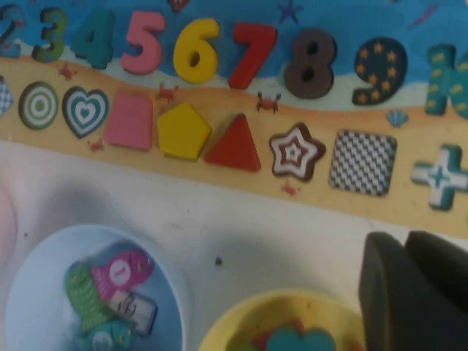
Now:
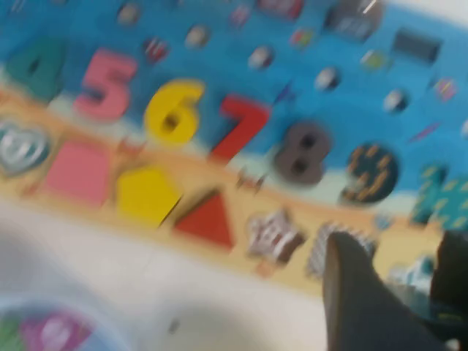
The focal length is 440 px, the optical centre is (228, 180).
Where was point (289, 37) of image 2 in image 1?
out of view
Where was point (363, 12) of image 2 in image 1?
out of view
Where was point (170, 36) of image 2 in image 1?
out of view
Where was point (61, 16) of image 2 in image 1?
out of view
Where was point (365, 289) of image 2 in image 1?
on the gripper
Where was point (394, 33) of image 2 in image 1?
out of view
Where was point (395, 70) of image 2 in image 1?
out of view
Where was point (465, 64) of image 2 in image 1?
out of view
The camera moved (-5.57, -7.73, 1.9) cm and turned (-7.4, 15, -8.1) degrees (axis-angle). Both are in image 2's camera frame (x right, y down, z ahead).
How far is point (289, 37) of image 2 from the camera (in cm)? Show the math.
In image 1: out of view, so can't triangulate
Depth ≈ 25.8 cm
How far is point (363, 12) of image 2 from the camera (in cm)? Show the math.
In image 1: out of view, so can't triangulate
Depth ≈ 25.5 cm
